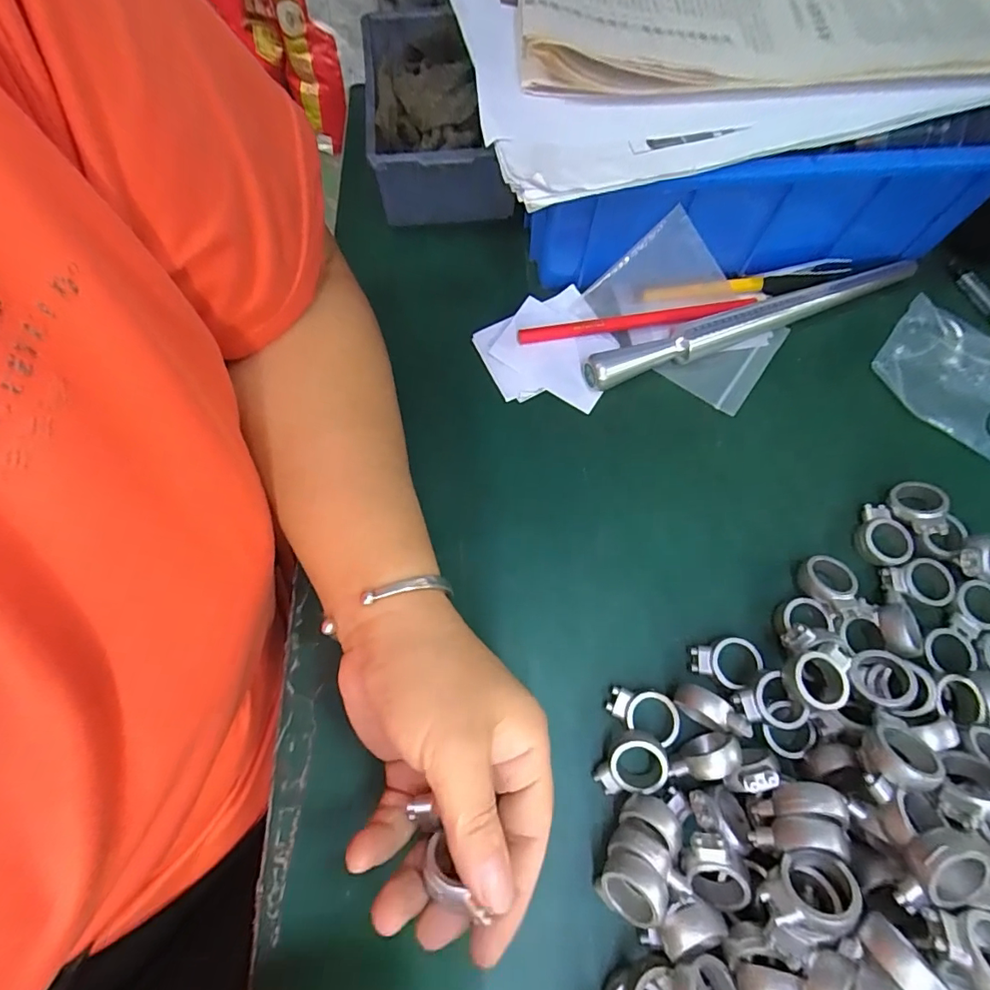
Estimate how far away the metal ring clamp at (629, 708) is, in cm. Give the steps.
Endpoints: (608, 693), (680, 728)
Actual size ≈ 3.9 cm
Apparent size = √((680 − 608)² + (728 − 693)²) = 80 px
Focal length ≈ 490 px
Depth = focal length × actual size / apparent size = 490 × 3.9 / 80 = 23.9 cm
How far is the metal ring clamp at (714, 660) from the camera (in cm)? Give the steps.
Endpoints: (688, 663), (764, 663)
Actual size ≈ 3.8 cm
Apparent size = 764 − 688 = 76 px
Depth = focal length × actual size / apparent size = 490 × 3.8 / 76 = 24.5 cm
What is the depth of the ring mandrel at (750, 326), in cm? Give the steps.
Endpoints: (586, 377), (917, 265)
Actual size ≈ 22.0 cm
Apparent size = √((917 − 586)² + (377 − 265)²) = 349 px
Depth = focal length × actual size / apparent size = 490 × 22.0 / 349 = 30.9 cm
